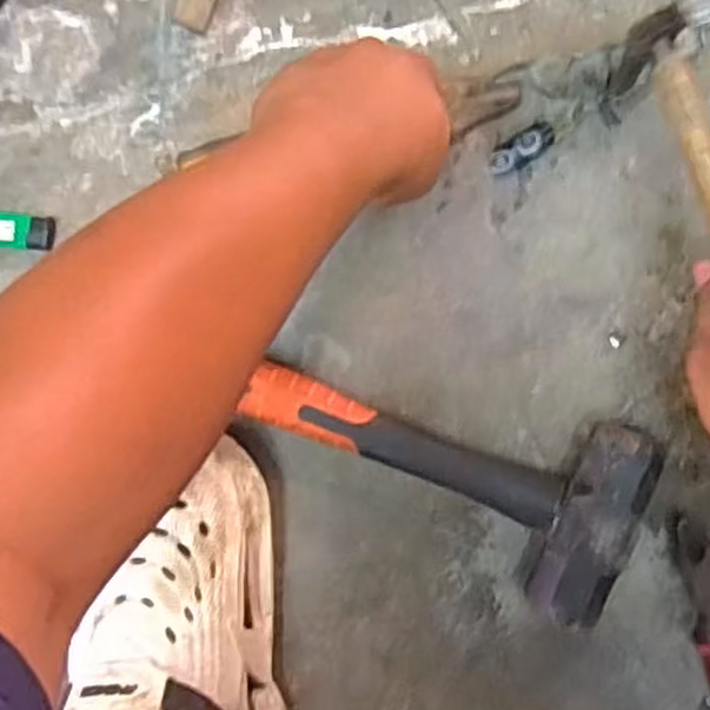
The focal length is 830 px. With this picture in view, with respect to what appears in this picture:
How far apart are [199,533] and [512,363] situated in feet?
0.74

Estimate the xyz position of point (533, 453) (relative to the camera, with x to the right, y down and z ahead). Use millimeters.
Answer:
(125, 67, 556)

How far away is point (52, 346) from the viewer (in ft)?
0.82

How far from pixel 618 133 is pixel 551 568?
287 mm

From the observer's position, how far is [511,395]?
0.56 m

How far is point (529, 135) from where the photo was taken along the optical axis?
1.736ft

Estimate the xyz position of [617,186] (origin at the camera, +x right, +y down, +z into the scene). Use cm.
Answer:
(17.8, -11.3, 53.4)

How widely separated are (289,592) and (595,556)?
0.22m

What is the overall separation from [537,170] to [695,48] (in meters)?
0.13

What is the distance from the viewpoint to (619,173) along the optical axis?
0.53 m

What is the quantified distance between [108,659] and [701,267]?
0.41 meters

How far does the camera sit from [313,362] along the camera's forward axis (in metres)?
0.58

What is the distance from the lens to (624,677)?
1.852 feet

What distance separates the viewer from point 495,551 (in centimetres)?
56.6

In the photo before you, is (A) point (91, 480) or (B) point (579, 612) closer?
(A) point (91, 480)

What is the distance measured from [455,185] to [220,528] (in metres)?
0.27

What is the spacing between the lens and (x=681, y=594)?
549 millimetres

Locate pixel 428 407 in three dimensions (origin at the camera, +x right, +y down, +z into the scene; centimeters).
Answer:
(5.4, 3.6, 56.9)

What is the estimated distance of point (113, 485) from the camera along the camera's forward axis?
0.26m
